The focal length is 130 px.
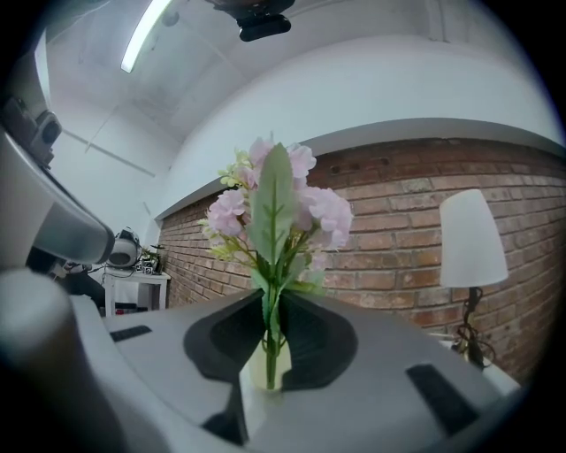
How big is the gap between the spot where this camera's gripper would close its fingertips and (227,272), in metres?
0.607

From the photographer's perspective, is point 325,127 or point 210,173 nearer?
point 325,127

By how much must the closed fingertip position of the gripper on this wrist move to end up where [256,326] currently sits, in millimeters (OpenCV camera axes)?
(-8, 22, -21)

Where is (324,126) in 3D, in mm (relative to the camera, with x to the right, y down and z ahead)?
(164, -346, 387)

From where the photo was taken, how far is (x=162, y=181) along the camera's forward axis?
1750mm

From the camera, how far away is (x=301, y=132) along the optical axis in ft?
1.421

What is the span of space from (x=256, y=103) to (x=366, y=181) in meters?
0.893

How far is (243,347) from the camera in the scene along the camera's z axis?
68 mm

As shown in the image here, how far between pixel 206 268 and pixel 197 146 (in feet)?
4.140

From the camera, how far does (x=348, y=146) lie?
418 millimetres

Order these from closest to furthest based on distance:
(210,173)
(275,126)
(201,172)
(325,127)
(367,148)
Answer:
(325,127) → (367,148) → (275,126) → (210,173) → (201,172)

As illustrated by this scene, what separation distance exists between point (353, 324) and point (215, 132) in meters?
1.409

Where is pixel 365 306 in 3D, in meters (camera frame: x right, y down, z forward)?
(0.257, 0.233, 0.310)

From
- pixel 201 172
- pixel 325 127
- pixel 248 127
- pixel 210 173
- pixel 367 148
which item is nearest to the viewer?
pixel 325 127

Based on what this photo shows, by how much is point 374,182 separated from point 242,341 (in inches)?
21.02

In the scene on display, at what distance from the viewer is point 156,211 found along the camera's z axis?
5.293ft

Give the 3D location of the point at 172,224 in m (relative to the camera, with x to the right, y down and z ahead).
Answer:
(-1.255, -0.019, 1.370)

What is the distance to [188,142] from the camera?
166.5 cm

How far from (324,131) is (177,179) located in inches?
61.61

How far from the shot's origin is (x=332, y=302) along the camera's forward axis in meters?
0.073

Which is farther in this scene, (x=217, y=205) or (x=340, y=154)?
(x=340, y=154)

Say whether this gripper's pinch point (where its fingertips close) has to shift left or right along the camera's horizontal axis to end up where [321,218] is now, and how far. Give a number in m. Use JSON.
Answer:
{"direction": "right", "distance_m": 0.038}

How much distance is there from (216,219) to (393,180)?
1.750 feet

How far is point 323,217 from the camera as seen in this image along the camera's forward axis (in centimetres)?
8.9

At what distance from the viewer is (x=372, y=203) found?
0.382m

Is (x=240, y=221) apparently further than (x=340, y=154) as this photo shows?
No

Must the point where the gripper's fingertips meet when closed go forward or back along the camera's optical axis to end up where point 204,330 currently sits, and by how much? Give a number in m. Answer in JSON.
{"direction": "back", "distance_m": 0.061}
